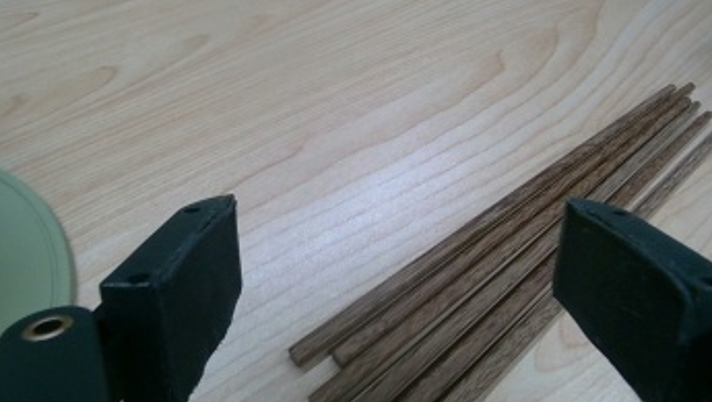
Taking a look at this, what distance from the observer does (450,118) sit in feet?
0.73

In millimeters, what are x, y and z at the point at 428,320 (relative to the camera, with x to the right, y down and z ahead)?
(25, 42, 156)

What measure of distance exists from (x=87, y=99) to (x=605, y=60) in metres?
0.28

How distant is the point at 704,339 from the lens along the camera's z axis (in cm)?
6.2

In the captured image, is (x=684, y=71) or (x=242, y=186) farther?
(x=684, y=71)

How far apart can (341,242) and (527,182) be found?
8.8cm

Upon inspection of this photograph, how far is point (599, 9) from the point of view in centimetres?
29.1

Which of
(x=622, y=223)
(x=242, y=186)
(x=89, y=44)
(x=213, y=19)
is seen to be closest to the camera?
(x=622, y=223)

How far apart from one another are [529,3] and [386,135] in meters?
0.16

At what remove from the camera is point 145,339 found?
65mm

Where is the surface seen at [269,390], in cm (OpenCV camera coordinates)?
(-2.8, 6.1, 14.3)

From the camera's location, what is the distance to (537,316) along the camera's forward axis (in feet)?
0.54

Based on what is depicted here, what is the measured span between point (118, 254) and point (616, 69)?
0.27m

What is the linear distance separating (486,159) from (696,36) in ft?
0.64

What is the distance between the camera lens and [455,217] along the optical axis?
18.8cm

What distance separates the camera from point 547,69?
0.25 metres

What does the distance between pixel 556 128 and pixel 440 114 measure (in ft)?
0.19

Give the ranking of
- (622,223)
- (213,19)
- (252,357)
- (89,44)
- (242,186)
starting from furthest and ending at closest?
(213,19), (89,44), (242,186), (252,357), (622,223)

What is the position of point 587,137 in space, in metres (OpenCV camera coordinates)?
(0.115, -0.032, 0.223)

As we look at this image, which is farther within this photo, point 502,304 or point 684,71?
point 684,71

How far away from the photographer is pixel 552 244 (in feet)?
0.60

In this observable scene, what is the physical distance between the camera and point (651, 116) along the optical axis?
230mm

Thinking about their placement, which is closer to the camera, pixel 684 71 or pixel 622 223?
pixel 622 223
